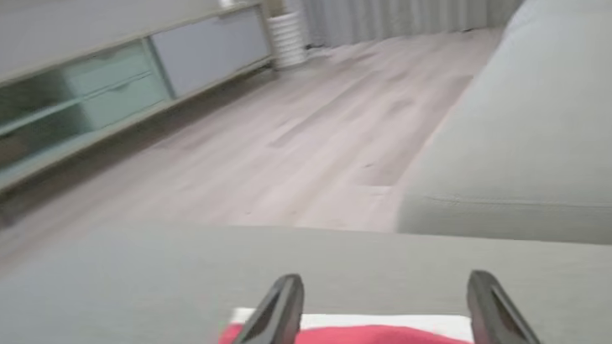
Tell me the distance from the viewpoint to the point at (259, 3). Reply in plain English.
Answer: The z-distance from the camera to the point at (259, 3) is 10.0 ft.
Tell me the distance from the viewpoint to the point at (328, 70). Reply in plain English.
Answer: The z-distance from the camera to the point at (328, 70) is 10.2 ft.
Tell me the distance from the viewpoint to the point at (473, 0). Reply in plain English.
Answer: The z-distance from the camera to the point at (473, 0) is 10.8 ft.
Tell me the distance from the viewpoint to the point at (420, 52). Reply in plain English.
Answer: The z-distance from the camera to the point at (420, 52) is 9.7 ft.
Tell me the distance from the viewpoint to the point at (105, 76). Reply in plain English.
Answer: The z-distance from the camera to the point at (105, 76) is 7.1 ft.
